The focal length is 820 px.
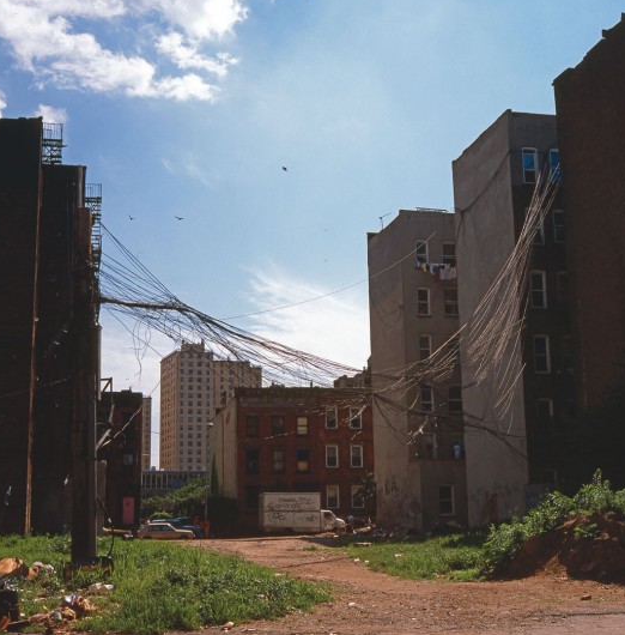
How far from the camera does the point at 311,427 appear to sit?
234ft

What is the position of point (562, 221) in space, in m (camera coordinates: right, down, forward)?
(12.28, -4.74, 40.18)

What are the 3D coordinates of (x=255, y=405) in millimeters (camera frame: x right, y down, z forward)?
(-4977, 7708, 72184)

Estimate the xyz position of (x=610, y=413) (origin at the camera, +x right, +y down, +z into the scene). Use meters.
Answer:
(10.40, 3.37, 28.62)

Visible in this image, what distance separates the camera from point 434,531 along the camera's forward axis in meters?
41.4

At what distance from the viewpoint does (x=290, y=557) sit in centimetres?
3245

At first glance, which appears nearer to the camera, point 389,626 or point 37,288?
point 389,626

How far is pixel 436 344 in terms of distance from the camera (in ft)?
163

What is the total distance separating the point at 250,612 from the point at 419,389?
34.9 meters

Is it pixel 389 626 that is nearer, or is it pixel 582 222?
pixel 389 626

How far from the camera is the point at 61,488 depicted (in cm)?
3783

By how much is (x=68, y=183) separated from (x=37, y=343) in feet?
25.1

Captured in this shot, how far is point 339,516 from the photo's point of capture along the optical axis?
67.8 meters

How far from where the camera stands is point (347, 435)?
70.9 m

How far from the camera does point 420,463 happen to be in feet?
155

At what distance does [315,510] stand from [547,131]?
3155 centimetres

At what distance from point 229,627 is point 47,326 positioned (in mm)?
28015

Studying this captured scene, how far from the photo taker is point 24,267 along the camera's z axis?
35.3m

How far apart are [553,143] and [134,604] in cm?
3367

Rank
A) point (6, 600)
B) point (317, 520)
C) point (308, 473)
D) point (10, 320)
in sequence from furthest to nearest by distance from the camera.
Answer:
point (308, 473) > point (317, 520) > point (10, 320) > point (6, 600)

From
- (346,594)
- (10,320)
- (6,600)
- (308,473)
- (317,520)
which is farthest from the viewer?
(308,473)

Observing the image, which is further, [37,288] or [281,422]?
[281,422]

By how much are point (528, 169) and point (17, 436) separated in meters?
26.4
